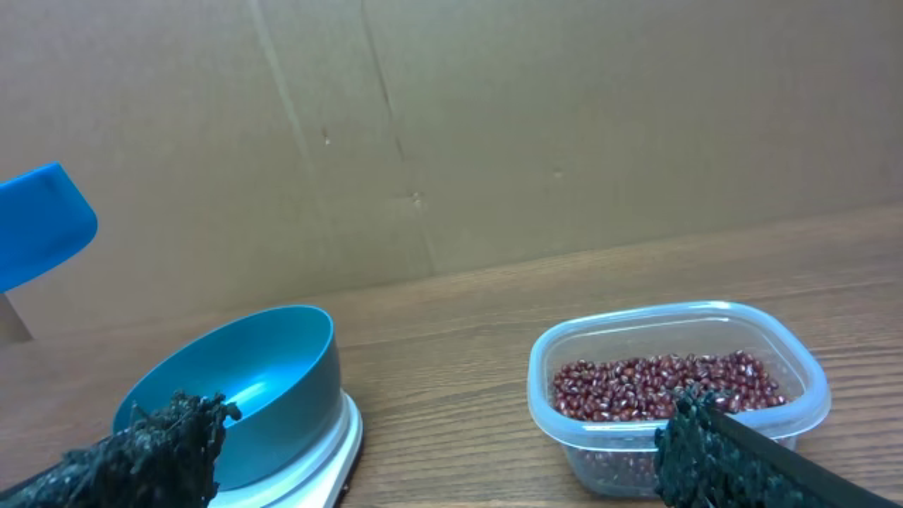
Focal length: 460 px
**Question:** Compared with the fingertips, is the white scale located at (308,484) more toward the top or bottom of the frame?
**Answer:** The white scale located at (308,484) is nearer the bottom of the frame than the fingertips.

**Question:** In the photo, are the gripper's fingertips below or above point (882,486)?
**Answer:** The gripper's fingertips appear above point (882,486) in the photo.

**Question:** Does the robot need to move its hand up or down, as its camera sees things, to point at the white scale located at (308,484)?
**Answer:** Looks like down.

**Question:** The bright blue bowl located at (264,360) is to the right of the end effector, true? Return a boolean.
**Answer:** false

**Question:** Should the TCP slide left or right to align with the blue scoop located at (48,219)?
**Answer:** Going by the photo, left.

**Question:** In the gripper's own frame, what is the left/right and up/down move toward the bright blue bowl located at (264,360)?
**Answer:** You'd move 6.8 inches to the left and 7.8 inches down.

